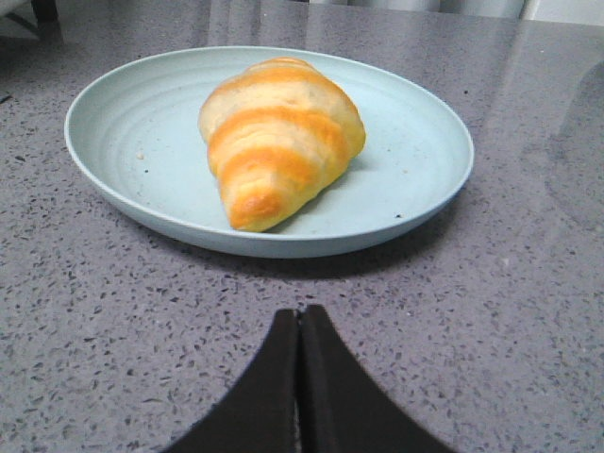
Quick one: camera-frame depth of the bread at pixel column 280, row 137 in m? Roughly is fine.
The bread at pixel column 280, row 137 sits about 0.20 metres away.

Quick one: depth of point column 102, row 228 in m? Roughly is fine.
Point column 102, row 228 sits about 0.20 metres away.

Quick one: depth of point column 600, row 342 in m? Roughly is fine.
Point column 600, row 342 sits about 0.18 metres away.

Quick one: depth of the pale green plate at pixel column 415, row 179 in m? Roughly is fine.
The pale green plate at pixel column 415, row 179 sits about 0.25 metres away.

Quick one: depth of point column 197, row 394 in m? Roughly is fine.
Point column 197, row 394 sits about 0.14 metres away.

